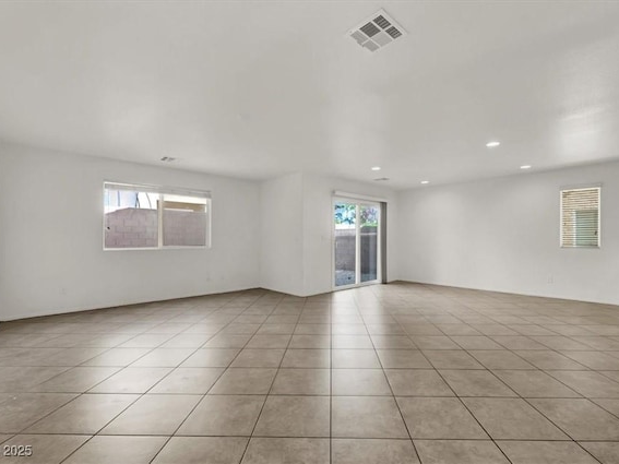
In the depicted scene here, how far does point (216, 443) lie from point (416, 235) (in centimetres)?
713

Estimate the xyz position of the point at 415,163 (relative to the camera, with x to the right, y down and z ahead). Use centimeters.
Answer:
(197, -127, 524)

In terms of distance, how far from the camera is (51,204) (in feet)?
15.4

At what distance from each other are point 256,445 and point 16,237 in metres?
4.99

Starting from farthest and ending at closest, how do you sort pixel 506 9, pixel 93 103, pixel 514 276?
pixel 514 276 → pixel 93 103 → pixel 506 9

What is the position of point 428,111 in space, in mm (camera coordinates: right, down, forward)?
(1312, -1319, 3098)

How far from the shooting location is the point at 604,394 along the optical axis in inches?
84.0

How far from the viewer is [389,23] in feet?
5.88

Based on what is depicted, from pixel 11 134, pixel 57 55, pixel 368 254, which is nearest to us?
pixel 57 55

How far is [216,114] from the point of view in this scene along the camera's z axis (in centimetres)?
324

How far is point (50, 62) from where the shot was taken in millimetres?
2349

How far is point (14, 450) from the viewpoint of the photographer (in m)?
1.71

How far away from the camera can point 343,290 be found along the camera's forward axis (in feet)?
21.8

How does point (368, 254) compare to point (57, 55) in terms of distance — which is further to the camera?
point (368, 254)

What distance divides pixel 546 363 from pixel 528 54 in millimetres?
2750

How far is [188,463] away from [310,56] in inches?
107

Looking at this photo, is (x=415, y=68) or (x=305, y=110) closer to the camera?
(x=415, y=68)

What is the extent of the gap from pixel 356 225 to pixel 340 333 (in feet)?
12.6

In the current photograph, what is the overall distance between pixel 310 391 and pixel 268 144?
10.9ft

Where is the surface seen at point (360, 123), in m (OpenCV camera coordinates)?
(0.63, -1.32, 3.47)

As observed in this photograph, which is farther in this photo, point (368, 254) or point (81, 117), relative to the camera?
point (368, 254)

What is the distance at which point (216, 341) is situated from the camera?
11.3 feet

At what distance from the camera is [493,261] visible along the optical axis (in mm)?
6363
